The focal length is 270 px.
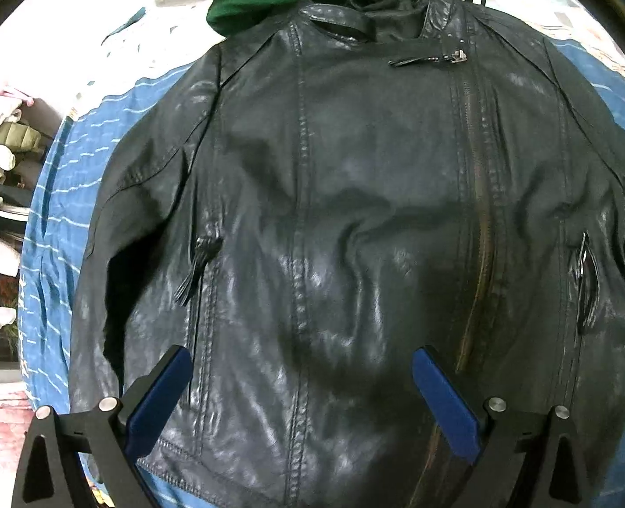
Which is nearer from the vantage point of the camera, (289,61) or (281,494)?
(281,494)

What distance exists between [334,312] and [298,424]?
0.074 m

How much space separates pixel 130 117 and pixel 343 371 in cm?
43.5

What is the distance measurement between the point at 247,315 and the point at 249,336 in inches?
0.56

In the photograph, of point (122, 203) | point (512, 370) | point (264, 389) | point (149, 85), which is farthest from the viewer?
point (149, 85)

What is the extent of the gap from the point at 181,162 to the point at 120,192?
75 mm

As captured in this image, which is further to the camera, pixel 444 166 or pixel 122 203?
pixel 122 203

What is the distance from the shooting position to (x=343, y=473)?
0.122 metres

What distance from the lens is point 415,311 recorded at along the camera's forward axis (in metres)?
0.138

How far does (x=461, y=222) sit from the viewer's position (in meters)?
0.138

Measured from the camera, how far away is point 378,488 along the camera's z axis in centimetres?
11.4

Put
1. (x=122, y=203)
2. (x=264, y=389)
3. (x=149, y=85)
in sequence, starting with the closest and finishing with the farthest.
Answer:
(x=264, y=389) → (x=122, y=203) → (x=149, y=85)

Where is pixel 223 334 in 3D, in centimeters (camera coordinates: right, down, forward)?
(-5.9, 5.3, 16.7)

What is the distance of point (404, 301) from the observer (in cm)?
14.1

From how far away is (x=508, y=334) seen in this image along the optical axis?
0.382ft

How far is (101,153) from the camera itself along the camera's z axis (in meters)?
0.309

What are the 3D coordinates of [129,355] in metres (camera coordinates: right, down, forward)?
(-0.171, 0.094, 0.196)

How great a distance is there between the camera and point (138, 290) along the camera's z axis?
0.205m

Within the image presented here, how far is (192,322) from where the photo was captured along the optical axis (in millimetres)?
179

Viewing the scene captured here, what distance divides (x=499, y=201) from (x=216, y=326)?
0.657ft

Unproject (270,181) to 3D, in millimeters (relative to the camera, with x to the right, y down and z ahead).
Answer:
(-29, -51, 181)

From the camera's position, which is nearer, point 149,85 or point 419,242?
point 419,242

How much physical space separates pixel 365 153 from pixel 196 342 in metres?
0.175
